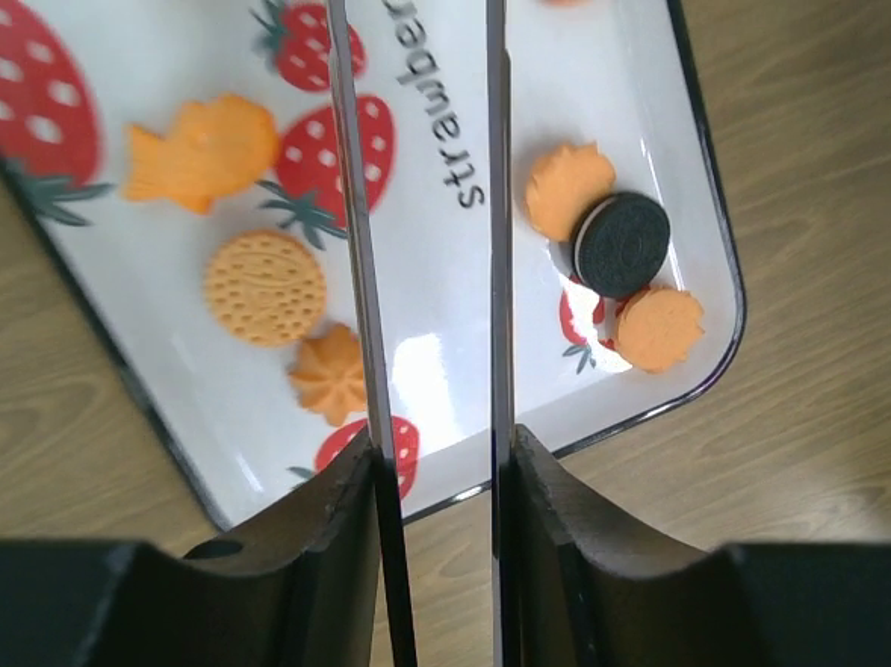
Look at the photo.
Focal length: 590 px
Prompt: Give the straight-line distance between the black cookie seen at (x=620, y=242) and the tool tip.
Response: About 0.143 meters.

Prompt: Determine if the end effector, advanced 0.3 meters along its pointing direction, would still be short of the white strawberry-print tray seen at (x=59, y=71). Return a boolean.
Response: False

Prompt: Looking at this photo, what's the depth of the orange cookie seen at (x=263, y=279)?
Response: About 0.240 meters.

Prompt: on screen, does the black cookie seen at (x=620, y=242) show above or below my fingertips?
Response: Above.

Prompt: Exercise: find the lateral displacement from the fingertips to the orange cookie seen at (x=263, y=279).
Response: Left by 0.075 meters.

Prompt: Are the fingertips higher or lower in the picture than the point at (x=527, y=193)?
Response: Lower.

